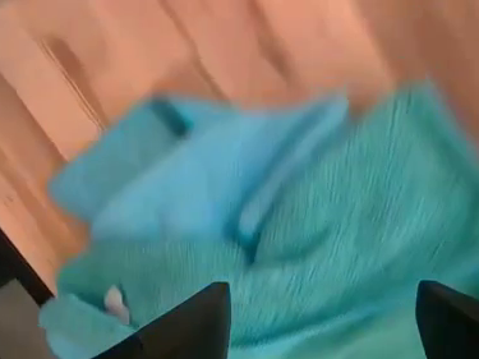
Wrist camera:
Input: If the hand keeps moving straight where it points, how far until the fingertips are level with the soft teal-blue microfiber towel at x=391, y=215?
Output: The fingertips would come level with the soft teal-blue microfiber towel at x=391, y=215 after a forward move of 93 millimeters.
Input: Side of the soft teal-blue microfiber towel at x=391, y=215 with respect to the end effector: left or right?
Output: From the hand's current position, the soft teal-blue microfiber towel at x=391, y=215 is to the right.
